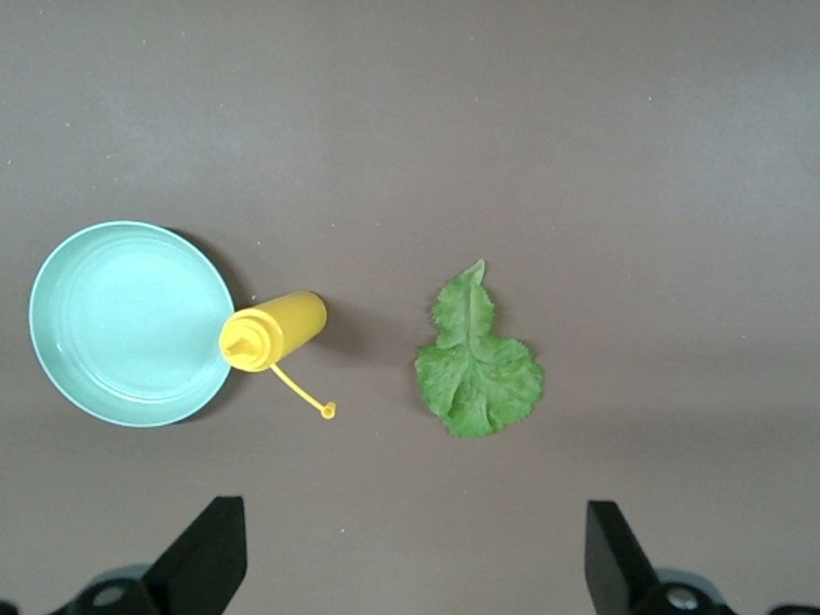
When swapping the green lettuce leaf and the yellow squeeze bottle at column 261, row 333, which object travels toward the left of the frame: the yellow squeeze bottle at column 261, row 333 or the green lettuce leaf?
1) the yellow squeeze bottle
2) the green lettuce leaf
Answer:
2) the green lettuce leaf
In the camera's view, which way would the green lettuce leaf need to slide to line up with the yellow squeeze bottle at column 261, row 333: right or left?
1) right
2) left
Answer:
2) left
